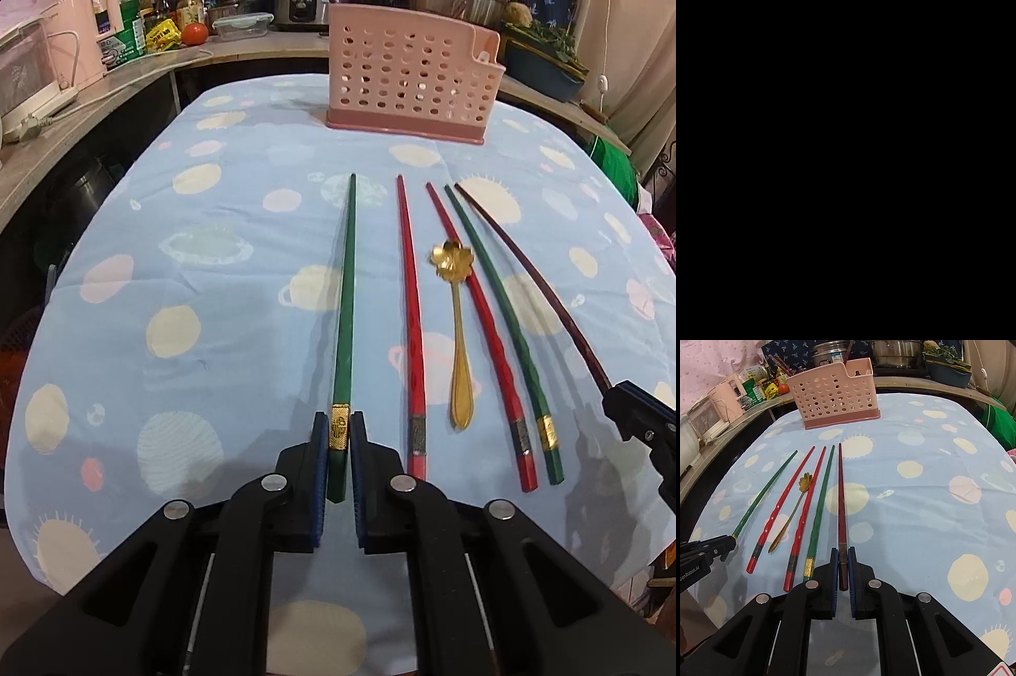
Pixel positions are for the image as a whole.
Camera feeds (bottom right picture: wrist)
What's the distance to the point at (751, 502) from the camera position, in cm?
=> It's 23.2 centimeters away.
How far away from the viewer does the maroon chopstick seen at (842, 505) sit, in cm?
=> Somewhere near 17.3 centimeters.
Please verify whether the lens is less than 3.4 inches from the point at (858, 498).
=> No
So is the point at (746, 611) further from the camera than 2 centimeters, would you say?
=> Yes
